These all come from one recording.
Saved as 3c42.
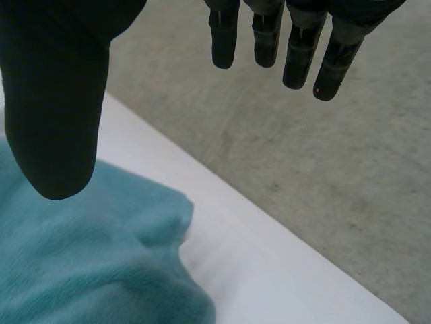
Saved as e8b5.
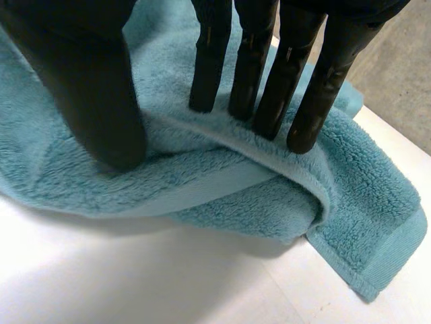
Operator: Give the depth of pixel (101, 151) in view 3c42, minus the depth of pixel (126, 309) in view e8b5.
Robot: 0.411 meters
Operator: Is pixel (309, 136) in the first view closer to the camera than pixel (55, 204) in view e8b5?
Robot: nope
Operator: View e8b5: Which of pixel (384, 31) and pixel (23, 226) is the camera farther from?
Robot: pixel (384, 31)
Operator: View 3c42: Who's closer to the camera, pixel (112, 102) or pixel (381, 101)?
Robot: pixel (381, 101)
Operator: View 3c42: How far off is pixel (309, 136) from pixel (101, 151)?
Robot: 0.490 meters
